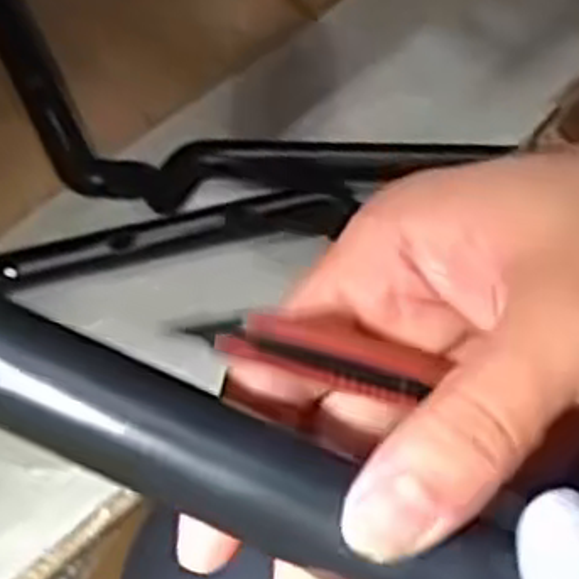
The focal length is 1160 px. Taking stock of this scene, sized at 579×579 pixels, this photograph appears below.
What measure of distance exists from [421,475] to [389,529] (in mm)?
11

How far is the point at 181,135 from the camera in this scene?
744 mm

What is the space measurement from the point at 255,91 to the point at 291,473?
57.0 cm

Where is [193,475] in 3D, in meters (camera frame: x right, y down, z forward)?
(-0.017, 0.034, 0.210)

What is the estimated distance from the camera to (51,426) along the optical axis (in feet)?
0.695

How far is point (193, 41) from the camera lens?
2.510 feet

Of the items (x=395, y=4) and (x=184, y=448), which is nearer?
(x=184, y=448)

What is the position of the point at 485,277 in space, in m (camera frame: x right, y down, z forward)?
(0.037, -0.002, 0.216)

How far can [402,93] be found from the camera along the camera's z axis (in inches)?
29.09

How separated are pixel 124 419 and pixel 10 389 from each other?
0.021m

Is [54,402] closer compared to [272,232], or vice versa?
[54,402]

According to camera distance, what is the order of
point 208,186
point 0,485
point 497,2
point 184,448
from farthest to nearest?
point 497,2
point 208,186
point 0,485
point 184,448

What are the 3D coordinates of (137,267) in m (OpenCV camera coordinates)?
(-0.087, -0.012, 0.674)

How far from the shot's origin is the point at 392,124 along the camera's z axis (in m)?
0.735

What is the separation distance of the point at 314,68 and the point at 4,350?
0.578 m

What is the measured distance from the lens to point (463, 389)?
0.197 metres

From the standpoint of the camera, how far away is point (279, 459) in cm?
21.2

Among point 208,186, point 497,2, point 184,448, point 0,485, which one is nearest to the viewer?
point 184,448

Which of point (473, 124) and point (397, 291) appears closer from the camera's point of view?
point (397, 291)

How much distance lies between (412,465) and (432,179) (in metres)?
0.060

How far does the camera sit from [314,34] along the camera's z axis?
2.527ft

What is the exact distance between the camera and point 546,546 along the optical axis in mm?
195

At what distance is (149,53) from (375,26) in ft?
0.523
